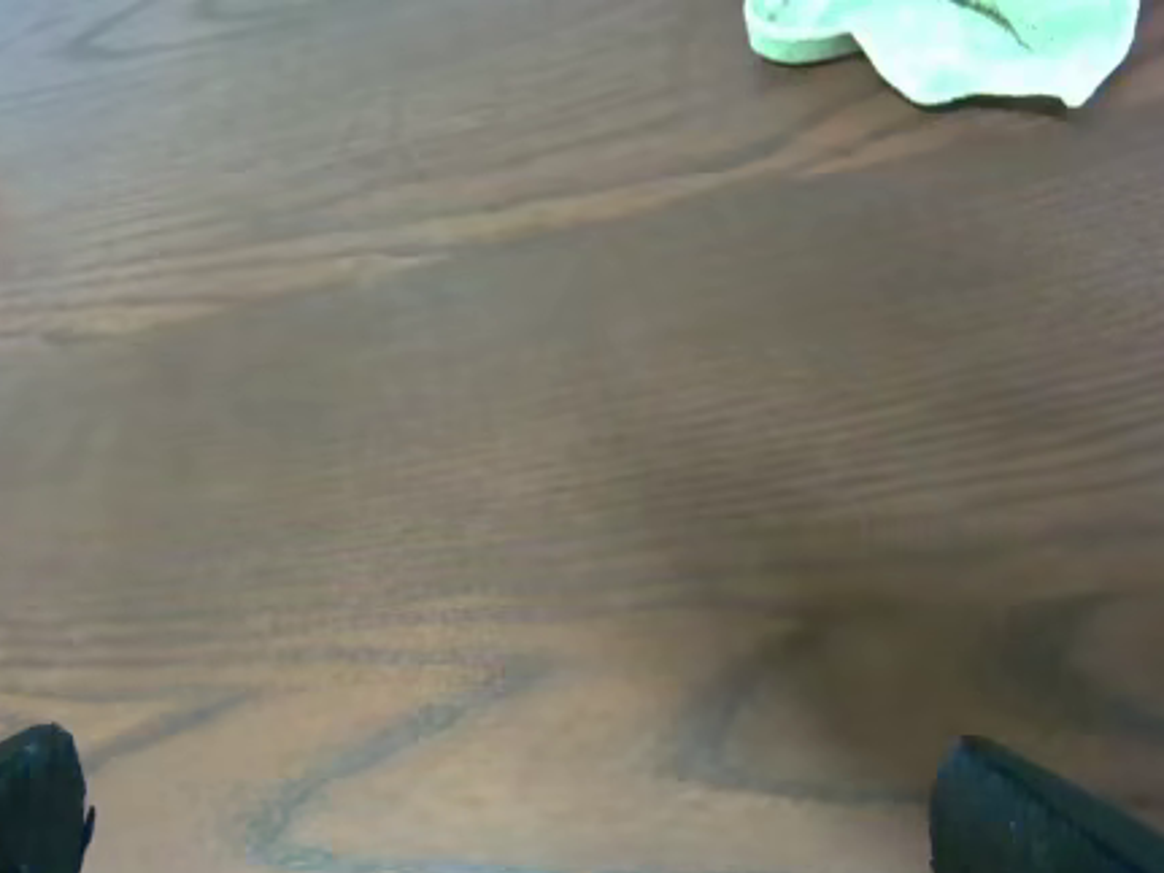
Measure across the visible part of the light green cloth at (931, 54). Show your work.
Actual size: about 12.9 cm
Endpoints: (760, 54), (1124, 54)
Size in the image = 1124 - 760 = 364 px
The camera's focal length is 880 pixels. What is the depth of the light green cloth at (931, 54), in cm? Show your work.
Distance = focal length * actual size / size in the image = 880 * 12.9 / 364 = 31.2 cm
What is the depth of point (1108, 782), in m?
0.223
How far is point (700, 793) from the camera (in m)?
0.248
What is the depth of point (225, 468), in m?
0.349
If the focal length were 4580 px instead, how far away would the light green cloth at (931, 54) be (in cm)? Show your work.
Distance = focal length * actual size / size in the image = 4580 * 12.9 / 364 = 162.3 cm
